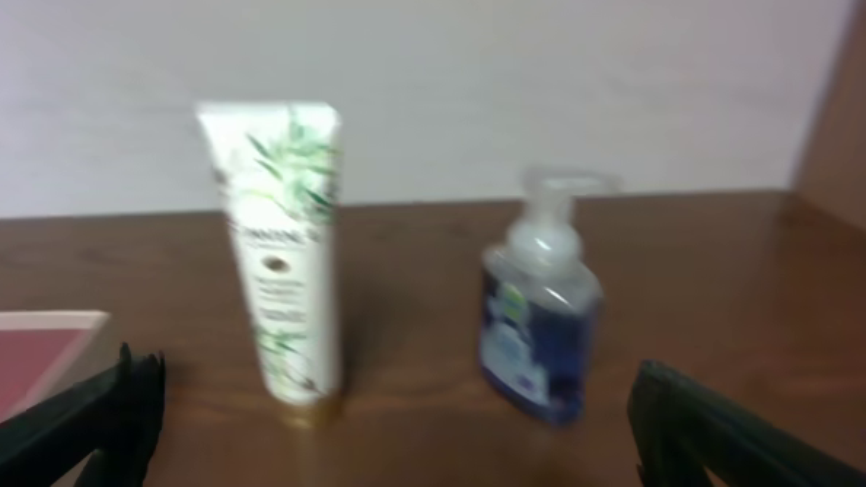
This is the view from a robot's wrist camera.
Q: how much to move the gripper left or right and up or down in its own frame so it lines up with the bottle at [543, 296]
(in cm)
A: 8.6 centimeters to the right, 8.5 centimeters down.
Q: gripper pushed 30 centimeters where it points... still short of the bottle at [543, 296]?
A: No.
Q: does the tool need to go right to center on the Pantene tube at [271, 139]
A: No.
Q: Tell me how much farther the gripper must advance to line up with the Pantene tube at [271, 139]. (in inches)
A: 6.6 inches.
